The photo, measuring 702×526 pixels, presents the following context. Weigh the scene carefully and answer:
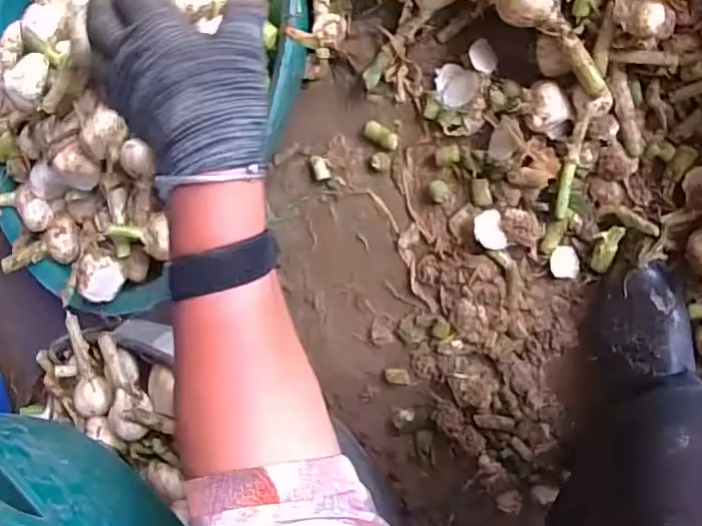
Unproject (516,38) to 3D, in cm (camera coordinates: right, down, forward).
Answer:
(15.5, -22.8, 57.8)

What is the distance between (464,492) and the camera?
0.689 m

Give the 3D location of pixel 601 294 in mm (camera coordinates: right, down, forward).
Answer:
(250, 32, 579)

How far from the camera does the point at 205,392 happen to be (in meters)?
0.307

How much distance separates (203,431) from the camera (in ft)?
1.008

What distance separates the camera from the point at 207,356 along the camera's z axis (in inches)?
12.10

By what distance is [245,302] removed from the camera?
1.028 feet

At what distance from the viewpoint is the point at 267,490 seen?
0.295 meters

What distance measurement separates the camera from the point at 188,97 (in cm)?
30.9

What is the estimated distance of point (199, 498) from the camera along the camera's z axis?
0.985 feet

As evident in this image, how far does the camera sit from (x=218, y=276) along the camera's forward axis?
1.028ft
